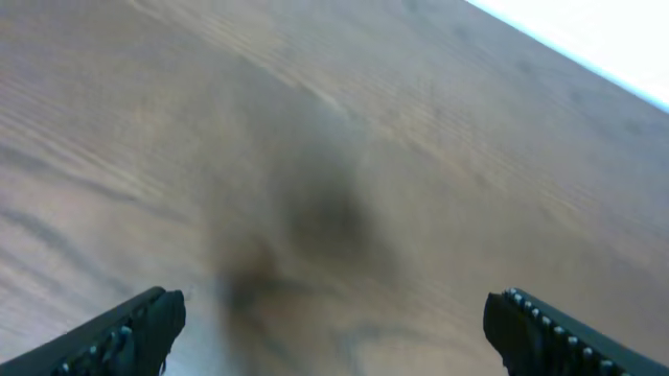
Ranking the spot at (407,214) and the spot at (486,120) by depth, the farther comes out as the spot at (486,120).
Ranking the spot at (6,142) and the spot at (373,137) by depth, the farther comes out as the spot at (373,137).
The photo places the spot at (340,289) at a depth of 28.7 centimetres.
